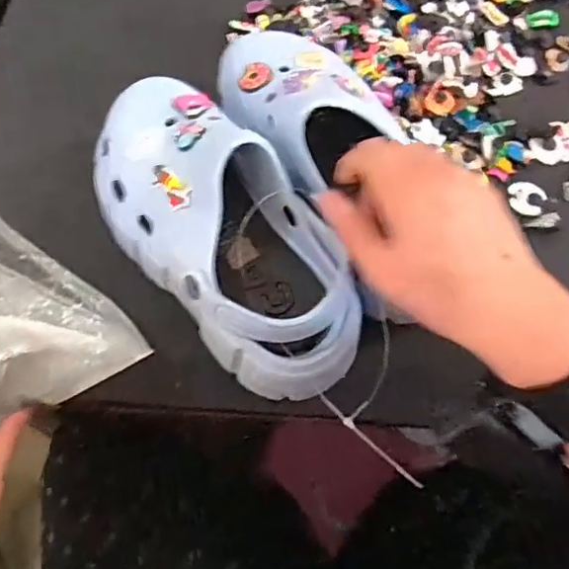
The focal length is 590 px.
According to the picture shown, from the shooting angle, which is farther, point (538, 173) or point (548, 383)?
point (538, 173)

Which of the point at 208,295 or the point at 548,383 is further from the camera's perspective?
the point at 208,295

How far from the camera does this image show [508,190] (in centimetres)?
48.9

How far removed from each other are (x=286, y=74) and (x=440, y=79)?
0.160 m

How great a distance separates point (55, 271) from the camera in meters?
0.435

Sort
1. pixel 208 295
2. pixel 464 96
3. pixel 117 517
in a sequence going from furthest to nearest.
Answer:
1. pixel 117 517
2. pixel 464 96
3. pixel 208 295

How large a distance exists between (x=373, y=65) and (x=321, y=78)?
0.129 meters

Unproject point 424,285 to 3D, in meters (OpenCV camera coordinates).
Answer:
(0.071, -0.001, 0.311)

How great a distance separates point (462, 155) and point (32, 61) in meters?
0.418

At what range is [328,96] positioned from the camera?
1.255 ft

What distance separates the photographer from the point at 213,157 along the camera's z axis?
1.213 ft

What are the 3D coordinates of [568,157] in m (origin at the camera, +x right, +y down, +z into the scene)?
(0.239, -0.110, 0.502)

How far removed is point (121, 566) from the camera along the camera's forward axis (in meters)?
0.534

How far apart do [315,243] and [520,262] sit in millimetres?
125

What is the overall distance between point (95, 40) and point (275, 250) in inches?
12.87

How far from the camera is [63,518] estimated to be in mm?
549

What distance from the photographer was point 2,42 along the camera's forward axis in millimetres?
528

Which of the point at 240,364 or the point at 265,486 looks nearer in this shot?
the point at 240,364

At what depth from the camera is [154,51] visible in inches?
23.00

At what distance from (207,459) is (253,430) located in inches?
1.90

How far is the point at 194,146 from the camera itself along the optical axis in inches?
14.90

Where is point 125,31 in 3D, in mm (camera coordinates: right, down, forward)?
(-166, -265, 571)

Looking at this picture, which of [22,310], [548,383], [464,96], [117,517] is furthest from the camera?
[117,517]
